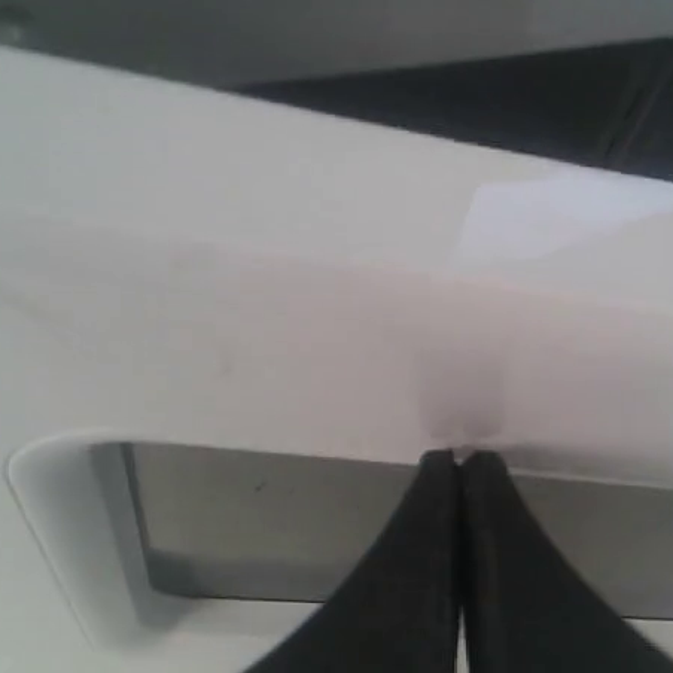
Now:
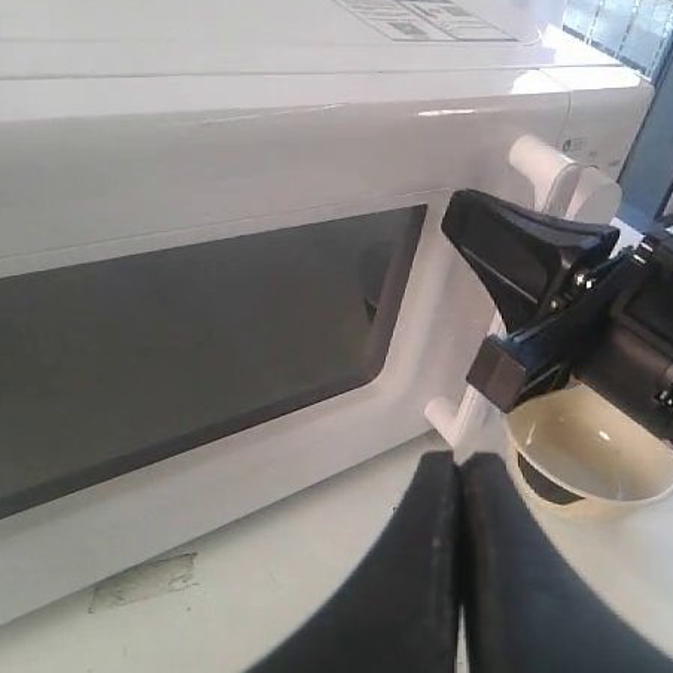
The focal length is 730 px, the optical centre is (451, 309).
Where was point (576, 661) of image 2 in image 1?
on the gripper
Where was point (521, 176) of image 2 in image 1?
out of view
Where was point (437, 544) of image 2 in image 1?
on the gripper
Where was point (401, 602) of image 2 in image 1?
on the gripper
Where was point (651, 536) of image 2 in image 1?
out of view
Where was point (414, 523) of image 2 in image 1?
on the gripper
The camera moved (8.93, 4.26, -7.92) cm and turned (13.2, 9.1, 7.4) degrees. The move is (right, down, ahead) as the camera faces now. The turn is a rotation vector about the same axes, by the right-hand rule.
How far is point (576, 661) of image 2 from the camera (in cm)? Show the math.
Match in image 1: it moves with the camera, so can't triangulate
Depth ≈ 6.4 cm
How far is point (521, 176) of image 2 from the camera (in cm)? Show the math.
Match in image 1: out of view, so can't triangulate
Depth ≈ 37.8 cm
